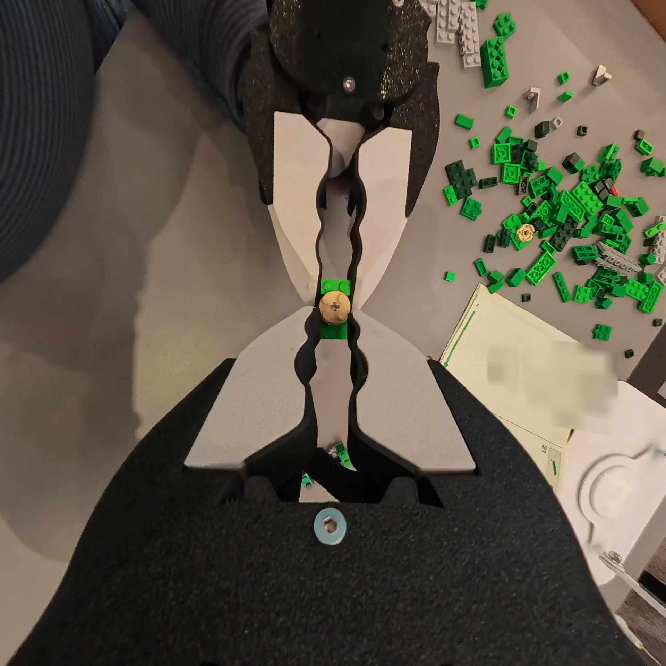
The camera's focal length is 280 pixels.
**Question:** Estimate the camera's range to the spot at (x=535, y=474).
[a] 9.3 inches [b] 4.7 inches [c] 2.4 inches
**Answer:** [c]

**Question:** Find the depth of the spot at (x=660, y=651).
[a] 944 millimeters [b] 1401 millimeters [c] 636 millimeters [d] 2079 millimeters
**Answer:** [b]

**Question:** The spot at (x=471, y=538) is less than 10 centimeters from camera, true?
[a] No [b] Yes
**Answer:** [b]

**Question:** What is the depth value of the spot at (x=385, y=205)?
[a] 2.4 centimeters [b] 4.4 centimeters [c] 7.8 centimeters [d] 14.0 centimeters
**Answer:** [d]

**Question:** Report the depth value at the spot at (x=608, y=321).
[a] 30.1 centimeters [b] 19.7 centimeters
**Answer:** [a]

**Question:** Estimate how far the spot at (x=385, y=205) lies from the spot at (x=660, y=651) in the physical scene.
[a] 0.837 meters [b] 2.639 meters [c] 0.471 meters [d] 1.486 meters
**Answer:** [b]

